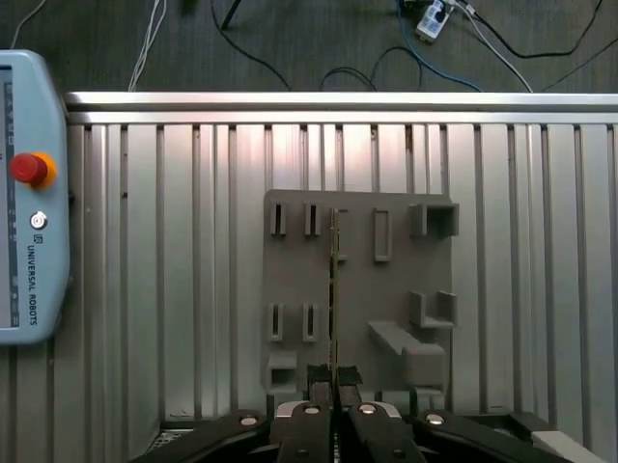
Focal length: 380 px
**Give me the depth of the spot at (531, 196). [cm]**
43.6 cm

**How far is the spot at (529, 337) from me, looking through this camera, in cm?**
43.0 cm

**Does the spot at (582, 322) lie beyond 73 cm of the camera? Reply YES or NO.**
NO

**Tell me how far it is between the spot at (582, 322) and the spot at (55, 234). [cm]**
57.7 cm

